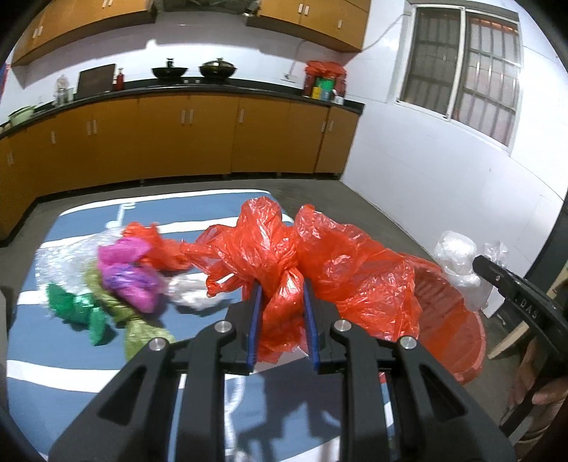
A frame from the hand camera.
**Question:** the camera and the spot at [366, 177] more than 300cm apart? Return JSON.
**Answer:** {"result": false}

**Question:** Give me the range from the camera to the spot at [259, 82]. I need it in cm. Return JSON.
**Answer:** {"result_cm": 175.8}

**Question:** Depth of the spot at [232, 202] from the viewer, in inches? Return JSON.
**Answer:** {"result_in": 18.5}

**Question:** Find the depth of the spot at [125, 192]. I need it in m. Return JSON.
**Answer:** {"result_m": 1.324}

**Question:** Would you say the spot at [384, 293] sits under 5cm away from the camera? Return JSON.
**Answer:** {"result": false}

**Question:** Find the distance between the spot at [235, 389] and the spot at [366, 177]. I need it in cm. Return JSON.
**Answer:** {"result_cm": 203.6}

